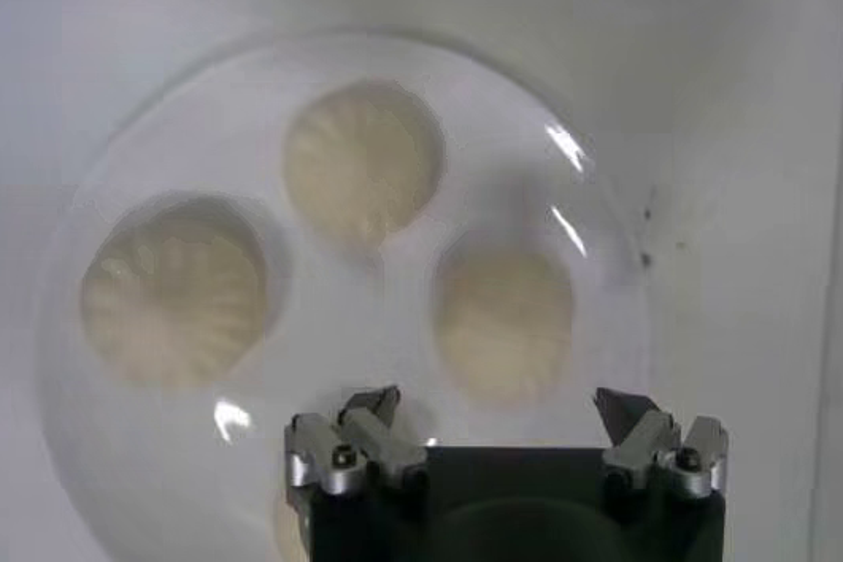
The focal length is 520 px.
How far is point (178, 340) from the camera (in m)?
0.231
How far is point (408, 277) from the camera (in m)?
0.296
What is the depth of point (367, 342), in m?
0.291
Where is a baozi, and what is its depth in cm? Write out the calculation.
Location: (505, 319)
Endpoints: (500, 405), (505, 239)
Span in pixels = sqrt((505 - 500)^2 + (405 - 239)^2) = 166 px
Actual span ≈ 9.8 cm
Distance from the camera = focal length * actual span / span in pixels = 520 * 9.8 / 166 = 30.7 cm
